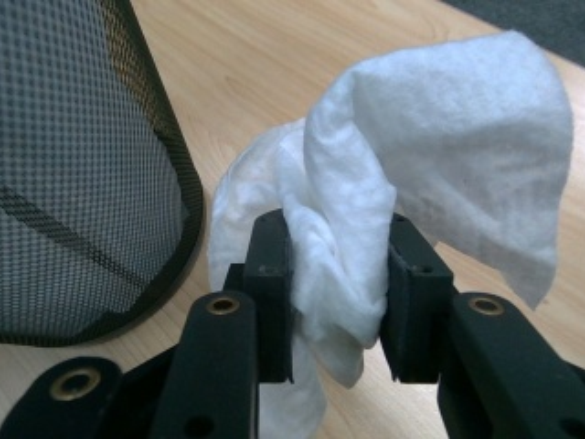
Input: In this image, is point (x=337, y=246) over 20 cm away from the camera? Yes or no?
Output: no
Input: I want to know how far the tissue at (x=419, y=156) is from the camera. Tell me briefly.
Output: 9.3 cm, roughly.
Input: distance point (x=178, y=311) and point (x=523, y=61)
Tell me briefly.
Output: Straight line: 26.8 cm.
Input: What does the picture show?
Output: A black two-fingered gripper holds a crumpled white tissue or cloth above a light wood-look surface, with a dark mesh container at the left.
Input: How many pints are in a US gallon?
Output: There are 8 pints in a US gallon.
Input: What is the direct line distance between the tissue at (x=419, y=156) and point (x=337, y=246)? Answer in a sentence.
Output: They're about 2.9 cm apart.
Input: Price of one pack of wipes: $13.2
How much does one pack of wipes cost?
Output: One pack of wipes costs $13.2.
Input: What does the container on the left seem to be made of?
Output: Dark mesh
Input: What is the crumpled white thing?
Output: It looks like a tissue or a soft wipe.
